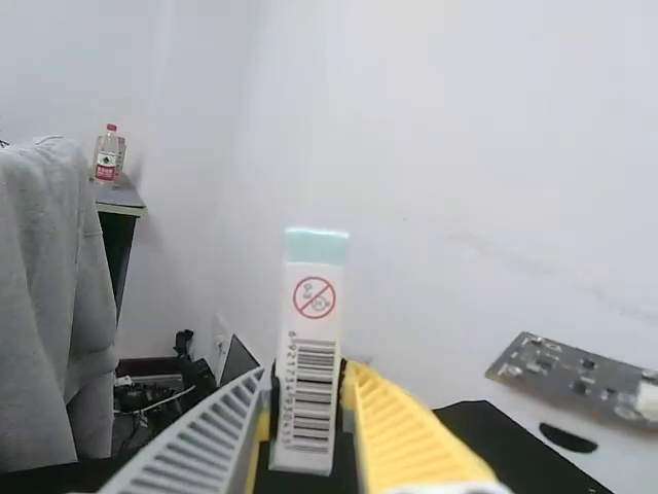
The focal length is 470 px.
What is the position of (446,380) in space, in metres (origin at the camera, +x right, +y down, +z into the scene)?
(0.210, 0.226, 0.767)

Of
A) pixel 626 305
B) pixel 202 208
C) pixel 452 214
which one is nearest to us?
pixel 626 305

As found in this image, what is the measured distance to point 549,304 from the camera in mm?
637

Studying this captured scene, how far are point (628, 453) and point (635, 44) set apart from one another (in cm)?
49.7

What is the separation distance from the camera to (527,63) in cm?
68.5

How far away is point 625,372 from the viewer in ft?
1.83

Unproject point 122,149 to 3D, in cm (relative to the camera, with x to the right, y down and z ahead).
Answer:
(-64.9, -30.7, 155.6)

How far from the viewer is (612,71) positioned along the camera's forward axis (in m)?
0.59

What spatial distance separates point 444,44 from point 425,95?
0.284 ft

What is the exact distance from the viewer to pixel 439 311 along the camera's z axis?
78.1 cm

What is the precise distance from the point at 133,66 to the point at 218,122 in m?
0.38

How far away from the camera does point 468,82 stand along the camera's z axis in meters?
0.76

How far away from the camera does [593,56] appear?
612mm

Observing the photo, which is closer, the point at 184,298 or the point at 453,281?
the point at 453,281

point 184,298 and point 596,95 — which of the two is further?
point 184,298

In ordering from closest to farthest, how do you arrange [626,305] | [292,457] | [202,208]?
[292,457], [626,305], [202,208]

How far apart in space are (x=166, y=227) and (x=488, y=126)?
1.13 m

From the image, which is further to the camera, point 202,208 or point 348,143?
point 202,208

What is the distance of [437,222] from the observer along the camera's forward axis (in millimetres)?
794

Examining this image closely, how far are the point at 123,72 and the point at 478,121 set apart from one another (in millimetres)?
1244

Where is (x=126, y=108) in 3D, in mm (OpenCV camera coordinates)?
(-637, -445, 1562)

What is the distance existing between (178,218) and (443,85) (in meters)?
1.01

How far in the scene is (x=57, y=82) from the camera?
1484mm
